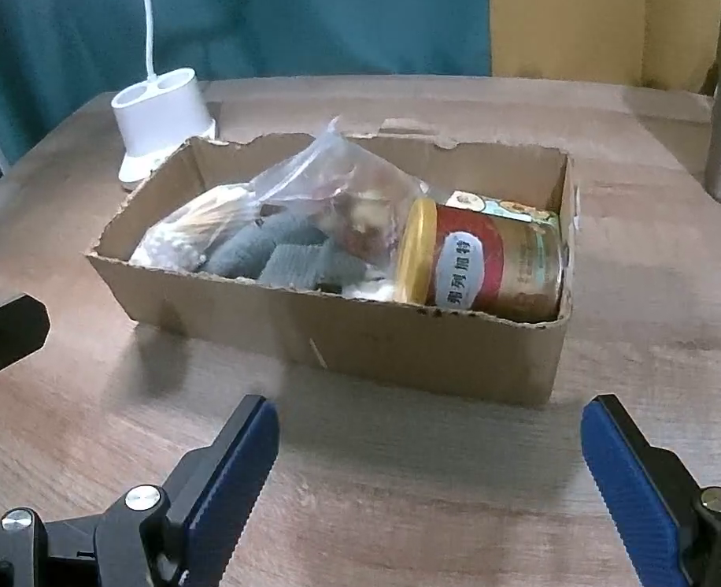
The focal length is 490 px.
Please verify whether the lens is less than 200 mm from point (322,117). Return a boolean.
false
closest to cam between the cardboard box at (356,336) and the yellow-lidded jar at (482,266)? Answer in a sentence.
Looking at the cardboard box at (356,336) and the yellow-lidded jar at (482,266), the camera sits closer to the yellow-lidded jar.
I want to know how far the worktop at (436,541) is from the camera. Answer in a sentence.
Along the camera's viewing axis, the worktop at (436,541) is 182 mm out.
